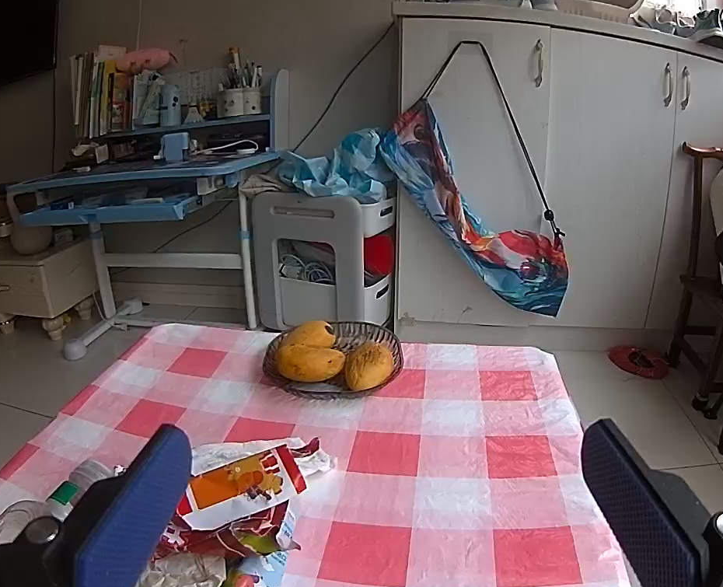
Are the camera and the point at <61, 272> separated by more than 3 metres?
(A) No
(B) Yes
A
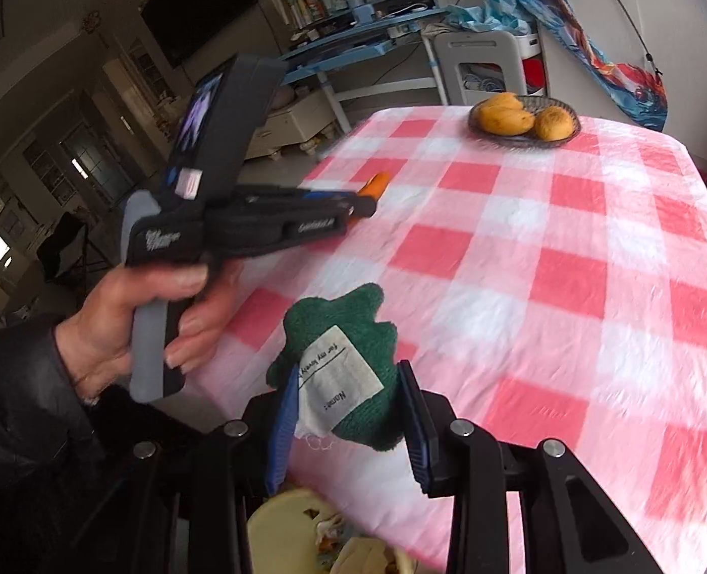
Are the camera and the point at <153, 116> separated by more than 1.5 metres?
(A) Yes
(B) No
A
